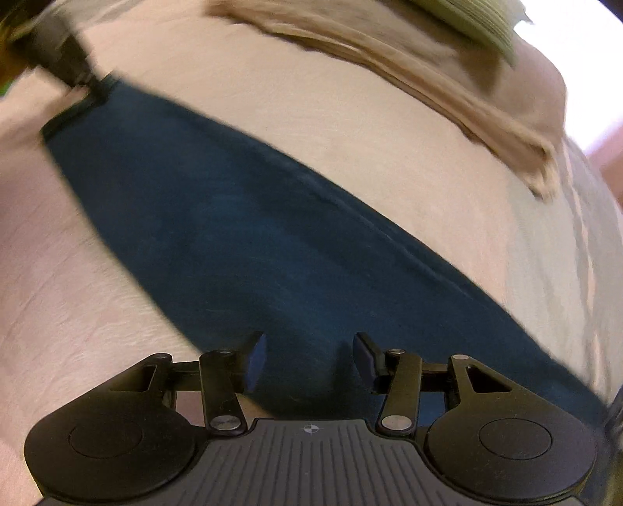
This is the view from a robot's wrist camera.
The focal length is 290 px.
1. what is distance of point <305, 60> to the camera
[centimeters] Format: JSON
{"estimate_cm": 34.5}
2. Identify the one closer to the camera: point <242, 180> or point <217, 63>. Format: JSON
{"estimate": "point <242, 180>"}
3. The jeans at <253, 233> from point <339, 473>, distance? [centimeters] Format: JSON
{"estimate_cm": 19.6}
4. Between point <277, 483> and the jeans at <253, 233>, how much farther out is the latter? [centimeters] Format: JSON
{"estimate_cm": 18.1}
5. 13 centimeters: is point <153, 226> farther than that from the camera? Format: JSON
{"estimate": true}
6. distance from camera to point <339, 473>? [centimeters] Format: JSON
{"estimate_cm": 4.4}
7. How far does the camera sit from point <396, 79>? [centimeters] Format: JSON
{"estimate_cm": 36.0}
